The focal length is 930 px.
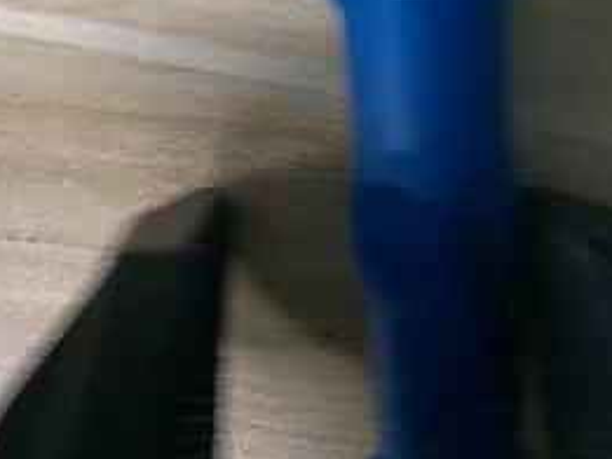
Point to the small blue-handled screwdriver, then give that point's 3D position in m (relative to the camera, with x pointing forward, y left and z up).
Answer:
(427, 202), at (0.092, -0.012, 0.003)

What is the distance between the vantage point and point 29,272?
108mm

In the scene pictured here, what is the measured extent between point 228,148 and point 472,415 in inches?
1.56

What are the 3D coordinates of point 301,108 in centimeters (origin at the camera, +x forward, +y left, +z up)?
(10.4, 0.1, 1.4)

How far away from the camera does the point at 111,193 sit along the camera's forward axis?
10.7 cm

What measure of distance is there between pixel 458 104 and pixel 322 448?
4.1cm

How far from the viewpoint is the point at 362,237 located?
96 mm

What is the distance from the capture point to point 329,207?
10.4 centimetres

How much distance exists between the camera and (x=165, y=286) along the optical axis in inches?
3.26

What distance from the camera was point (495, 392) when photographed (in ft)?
0.30

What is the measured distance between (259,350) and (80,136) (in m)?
0.03

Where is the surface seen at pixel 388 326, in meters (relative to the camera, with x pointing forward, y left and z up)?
(0.094, -0.008, -0.010)

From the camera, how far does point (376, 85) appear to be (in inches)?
3.71

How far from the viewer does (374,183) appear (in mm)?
95
